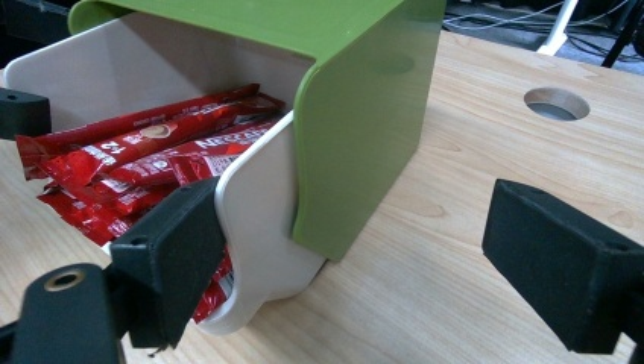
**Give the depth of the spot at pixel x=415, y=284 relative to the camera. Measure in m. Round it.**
0.18 m.

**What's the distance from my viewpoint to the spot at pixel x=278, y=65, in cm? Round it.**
22 cm.

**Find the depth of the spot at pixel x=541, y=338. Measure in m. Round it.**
0.16 m.

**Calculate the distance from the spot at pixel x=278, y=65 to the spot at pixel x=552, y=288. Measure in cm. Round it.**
19 cm.

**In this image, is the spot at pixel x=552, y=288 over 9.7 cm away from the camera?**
No.

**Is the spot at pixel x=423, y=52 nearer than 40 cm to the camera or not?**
Yes.

